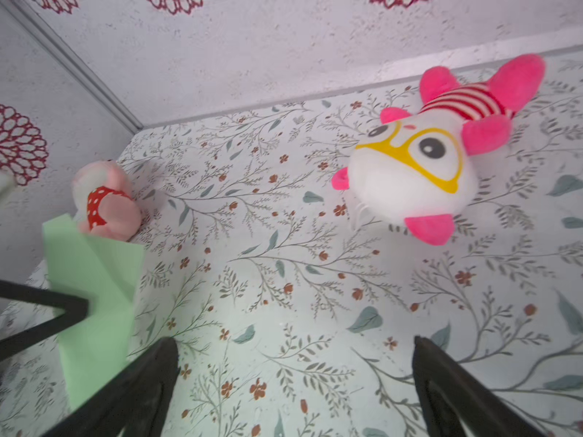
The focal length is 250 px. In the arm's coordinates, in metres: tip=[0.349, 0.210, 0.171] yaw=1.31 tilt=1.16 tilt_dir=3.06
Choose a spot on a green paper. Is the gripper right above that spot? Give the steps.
Green paper: pixel (94, 266)
Spot straight below the gripper: (362, 384)
Error right in the image ≈ -0.196 m
Error up in the image ≈ 0.080 m
Image right, in the arm's axes = (cos(yaw), sin(yaw)) = (cos(1.31), sin(1.31)) = (0.258, 0.966)
Image up, in the arm's axes = (-sin(yaw), cos(yaw)) = (-0.966, 0.258)
Move = error right * image right + error up * image up = -0.196 * (0.258, 0.966) + 0.080 * (-0.966, 0.258) = (-0.128, -0.169) m
New position = tip + move = (0.349, 0.210) + (-0.128, -0.169) = (0.221, 0.041) m
Length of the move = sqrt((-0.128)^2 + (-0.169)^2) = 0.212 m
Lined up (within 0.02 m)? 0.212 >= 0.02, so no
